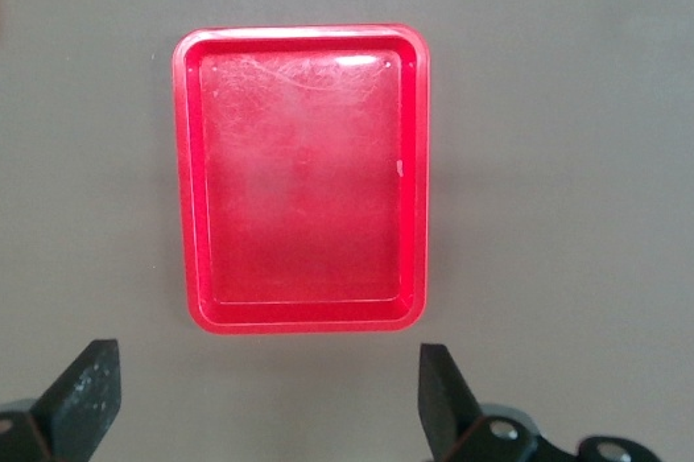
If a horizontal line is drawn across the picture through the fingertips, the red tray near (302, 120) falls above it.
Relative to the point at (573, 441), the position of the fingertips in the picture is higher.
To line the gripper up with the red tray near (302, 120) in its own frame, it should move 1 centimeter right and 7 centimeters up.
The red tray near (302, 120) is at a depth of 56 centimeters.
